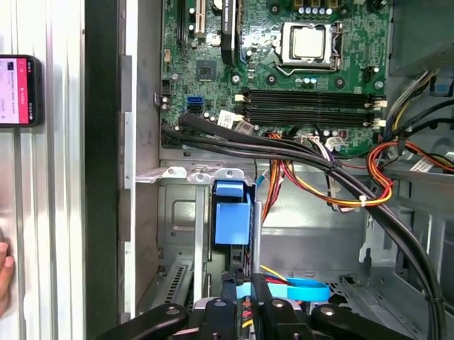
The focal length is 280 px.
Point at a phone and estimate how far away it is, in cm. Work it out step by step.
Pixel: (18, 92)
Endpoints: (22, 54), (22, 125)
Span in pixels = 125 - 54 = 71 px
Physical span ≈ 7.8 cm
Depth = focal length · physical span / span in pixels = 280 · 7.8 / 71 = 30.8 cm
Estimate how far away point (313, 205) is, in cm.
33.3
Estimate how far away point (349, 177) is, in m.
0.246
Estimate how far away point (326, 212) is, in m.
0.334
